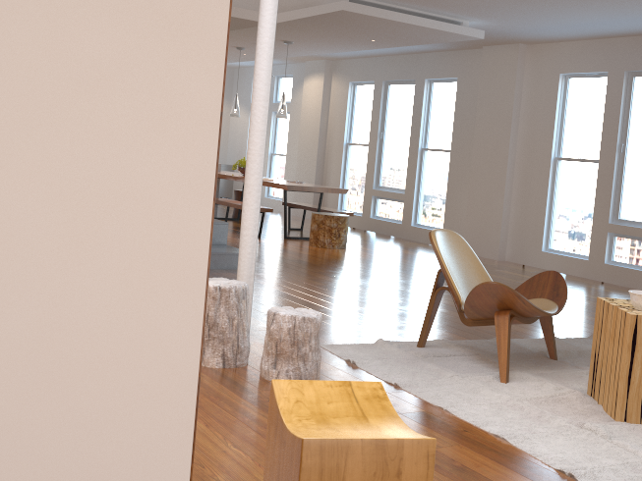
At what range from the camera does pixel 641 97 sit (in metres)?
9.12

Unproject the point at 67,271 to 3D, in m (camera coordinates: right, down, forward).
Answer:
(-0.37, 0.04, 1.32)

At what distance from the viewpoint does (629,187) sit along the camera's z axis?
9.24 m

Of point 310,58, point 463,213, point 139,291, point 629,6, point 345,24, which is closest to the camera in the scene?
point 139,291

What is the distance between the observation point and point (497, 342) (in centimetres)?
463

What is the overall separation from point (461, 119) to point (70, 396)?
10684mm

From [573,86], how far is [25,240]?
9.55m

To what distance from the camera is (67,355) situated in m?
1.33

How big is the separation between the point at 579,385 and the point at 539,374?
0.24m

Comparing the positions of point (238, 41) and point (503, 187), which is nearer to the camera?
point (503, 187)

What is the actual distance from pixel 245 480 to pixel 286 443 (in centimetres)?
74

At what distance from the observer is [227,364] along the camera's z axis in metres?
4.46

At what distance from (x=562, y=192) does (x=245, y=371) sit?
261 inches

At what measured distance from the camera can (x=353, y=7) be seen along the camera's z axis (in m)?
8.40

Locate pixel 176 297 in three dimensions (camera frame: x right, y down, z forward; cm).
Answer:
(-23, 9, 141)

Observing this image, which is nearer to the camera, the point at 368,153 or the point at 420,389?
the point at 420,389

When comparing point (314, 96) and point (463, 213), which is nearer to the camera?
point (463, 213)

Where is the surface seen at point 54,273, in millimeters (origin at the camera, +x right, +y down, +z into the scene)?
(-386, 47, 1307)

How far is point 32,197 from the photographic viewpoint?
1.28 m

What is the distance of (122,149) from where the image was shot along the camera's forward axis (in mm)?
1331

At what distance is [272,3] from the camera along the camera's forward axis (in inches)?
189

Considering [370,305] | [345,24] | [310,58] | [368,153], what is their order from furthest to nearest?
[310,58] → [368,153] → [345,24] → [370,305]

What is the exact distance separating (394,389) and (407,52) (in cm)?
893
